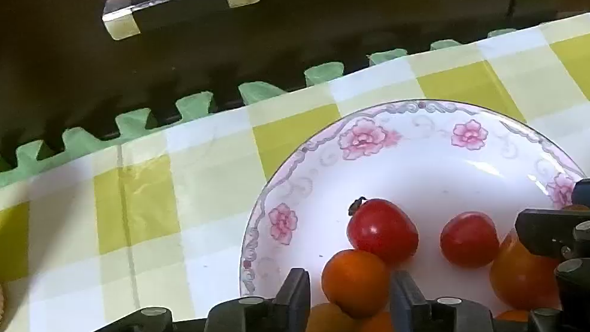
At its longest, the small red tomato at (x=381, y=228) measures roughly 4 centimetres.
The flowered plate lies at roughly 25 centimetres from the camera.
